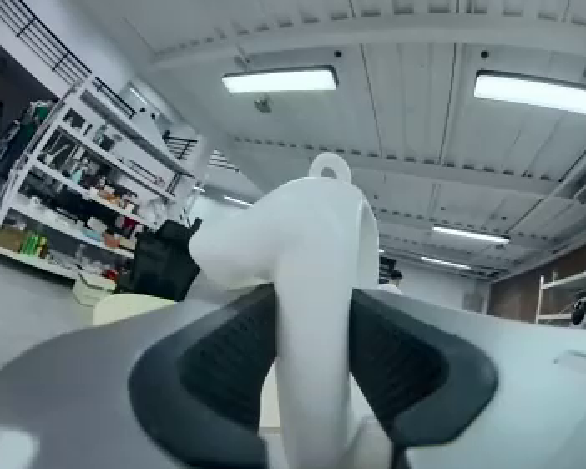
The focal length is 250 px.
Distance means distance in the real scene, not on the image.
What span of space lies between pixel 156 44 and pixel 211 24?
106.8 centimetres

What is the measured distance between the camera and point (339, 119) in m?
2.570

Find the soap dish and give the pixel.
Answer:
(319, 279)

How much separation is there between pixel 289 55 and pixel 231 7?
0.683m

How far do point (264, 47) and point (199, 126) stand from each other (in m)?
2.162

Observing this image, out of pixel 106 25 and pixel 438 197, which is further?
pixel 438 197

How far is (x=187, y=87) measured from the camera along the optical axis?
298.7cm

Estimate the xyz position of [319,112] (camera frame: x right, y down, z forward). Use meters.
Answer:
(0.301, -1.365, 2.585)

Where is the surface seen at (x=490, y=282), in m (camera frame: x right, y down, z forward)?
(4.652, 1.421, 5.249)

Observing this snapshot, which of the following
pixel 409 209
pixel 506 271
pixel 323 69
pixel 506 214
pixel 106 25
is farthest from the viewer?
pixel 506 271

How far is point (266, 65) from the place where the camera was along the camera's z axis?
2.111 metres

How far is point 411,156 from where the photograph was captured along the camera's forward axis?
274.1 cm

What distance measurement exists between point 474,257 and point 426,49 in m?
5.556

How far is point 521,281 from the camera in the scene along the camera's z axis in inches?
176.06

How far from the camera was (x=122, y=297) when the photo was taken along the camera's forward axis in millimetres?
1020

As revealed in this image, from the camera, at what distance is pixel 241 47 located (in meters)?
1.736

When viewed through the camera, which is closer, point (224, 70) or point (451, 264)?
point (224, 70)

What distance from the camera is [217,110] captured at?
132.66 inches
